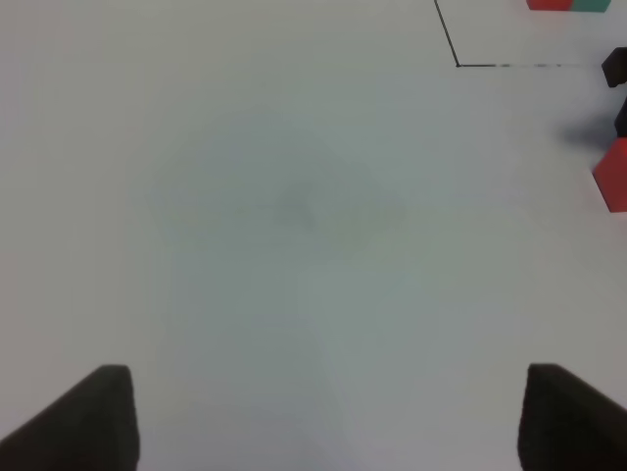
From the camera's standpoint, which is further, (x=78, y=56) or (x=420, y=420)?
(x=78, y=56)

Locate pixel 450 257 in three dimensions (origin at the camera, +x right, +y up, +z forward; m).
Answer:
(0.095, -0.018, 0.412)

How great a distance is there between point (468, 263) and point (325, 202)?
109 mm

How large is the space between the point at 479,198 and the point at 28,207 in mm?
320

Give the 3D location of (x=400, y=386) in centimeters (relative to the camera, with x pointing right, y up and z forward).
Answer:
(5.3, -9.2, 35.9)

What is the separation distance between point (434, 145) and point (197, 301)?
0.725 feet

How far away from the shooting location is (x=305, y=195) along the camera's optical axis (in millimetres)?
434

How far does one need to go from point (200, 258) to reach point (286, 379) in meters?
0.102

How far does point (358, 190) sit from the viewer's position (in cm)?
44.0

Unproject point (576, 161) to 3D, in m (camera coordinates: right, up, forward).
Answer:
(0.206, 0.055, 0.468)

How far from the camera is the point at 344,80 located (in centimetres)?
50.3

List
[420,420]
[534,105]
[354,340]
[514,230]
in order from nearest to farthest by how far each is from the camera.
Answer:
[420,420], [354,340], [514,230], [534,105]

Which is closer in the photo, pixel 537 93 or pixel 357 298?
pixel 357 298

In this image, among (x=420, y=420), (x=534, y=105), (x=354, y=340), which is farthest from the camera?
(x=534, y=105)

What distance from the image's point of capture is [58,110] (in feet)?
1.530

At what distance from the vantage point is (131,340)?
365 millimetres

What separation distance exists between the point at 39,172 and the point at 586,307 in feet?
1.277

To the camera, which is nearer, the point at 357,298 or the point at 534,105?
the point at 357,298

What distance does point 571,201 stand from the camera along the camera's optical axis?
0.445 meters

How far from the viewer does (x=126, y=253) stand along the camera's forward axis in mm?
399

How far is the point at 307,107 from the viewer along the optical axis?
1.588ft

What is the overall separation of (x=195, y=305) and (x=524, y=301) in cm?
21.5

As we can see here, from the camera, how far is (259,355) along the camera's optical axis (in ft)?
1.194
